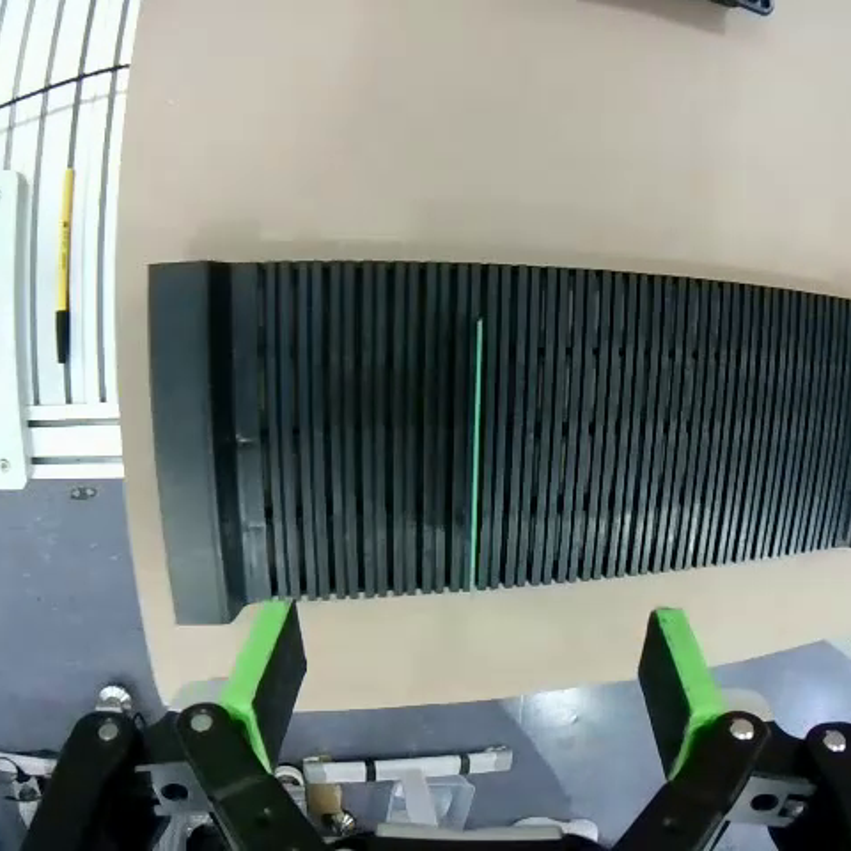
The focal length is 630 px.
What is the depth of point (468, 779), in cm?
151.6
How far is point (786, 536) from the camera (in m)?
0.393
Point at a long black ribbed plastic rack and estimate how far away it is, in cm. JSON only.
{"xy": [378, 429], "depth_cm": 31.8}
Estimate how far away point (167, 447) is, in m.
0.274
